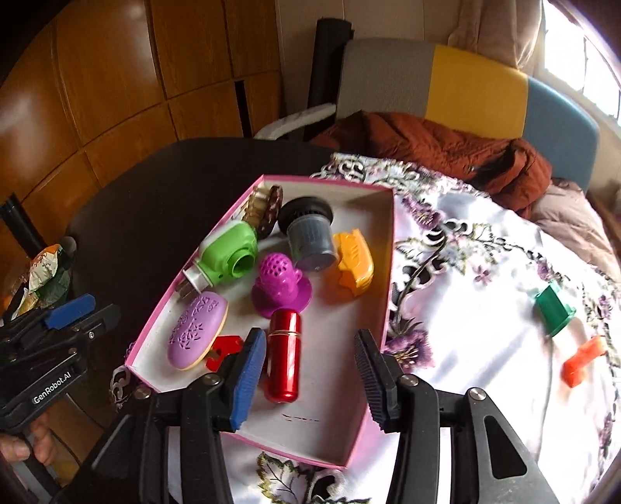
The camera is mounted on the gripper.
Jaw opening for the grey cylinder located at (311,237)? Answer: 1.6 inches.
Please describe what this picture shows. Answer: The picture shows black robotic grippers in front of a pink-edged box of small colourful objects, which rests on a floral cloth beside a dark tabletop, with a cushioned seat and a rust-coloured garment in the background.
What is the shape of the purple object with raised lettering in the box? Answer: It is an oval with rounded edges.
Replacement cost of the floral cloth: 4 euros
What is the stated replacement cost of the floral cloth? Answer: The stated replacement cost is 4 euros.
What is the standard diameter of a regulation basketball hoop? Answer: A regulation basketball hoop has an inner diameter of 18 inches, or approximately 46 centimetres.
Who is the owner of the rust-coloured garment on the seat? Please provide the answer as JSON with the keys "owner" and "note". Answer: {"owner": null, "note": "The owner cannot be determined from the photo."}
